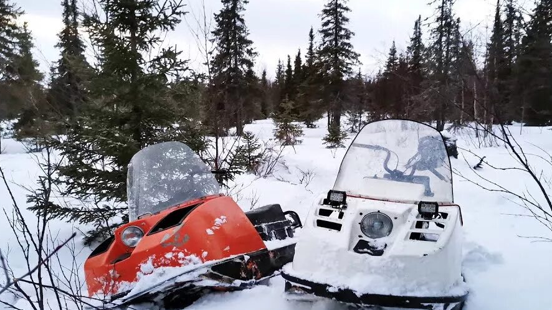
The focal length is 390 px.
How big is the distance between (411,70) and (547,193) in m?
16.8

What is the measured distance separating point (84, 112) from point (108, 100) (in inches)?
17.4

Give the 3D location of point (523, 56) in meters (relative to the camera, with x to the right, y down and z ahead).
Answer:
(16.02, -6.35, 24.42)

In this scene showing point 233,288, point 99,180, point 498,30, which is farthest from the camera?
point 498,30

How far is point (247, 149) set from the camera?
7.74 metres

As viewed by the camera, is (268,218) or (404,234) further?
(268,218)

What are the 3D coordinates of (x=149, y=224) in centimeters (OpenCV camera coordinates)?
(-124, 69, 386)

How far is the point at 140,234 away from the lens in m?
3.82

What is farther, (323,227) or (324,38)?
(324,38)

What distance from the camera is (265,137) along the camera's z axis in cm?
2340

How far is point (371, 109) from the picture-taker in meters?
21.3

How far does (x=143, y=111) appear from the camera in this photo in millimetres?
6578

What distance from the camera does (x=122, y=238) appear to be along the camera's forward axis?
147 inches

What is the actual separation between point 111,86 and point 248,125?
24.8 metres

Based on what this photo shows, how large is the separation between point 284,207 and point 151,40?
12.5 ft

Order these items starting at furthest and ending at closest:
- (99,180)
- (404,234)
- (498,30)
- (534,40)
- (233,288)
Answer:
(534,40) > (498,30) > (99,180) > (233,288) > (404,234)

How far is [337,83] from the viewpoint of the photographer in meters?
26.6

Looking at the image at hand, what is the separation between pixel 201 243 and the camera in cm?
354

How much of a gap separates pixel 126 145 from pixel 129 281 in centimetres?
292

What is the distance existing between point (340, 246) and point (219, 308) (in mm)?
1417

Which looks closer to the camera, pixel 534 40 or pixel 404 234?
pixel 404 234

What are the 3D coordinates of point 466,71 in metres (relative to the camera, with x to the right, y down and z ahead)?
(1.70, -0.74, 3.38)

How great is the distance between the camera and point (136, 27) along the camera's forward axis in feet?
22.5
